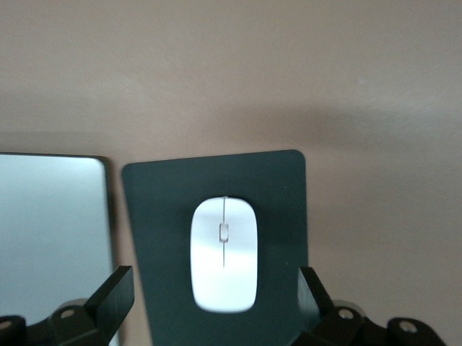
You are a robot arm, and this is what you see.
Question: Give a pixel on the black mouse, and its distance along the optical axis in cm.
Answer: can't see any black mouse

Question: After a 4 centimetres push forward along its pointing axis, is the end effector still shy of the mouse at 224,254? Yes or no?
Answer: yes

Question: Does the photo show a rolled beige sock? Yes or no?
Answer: no

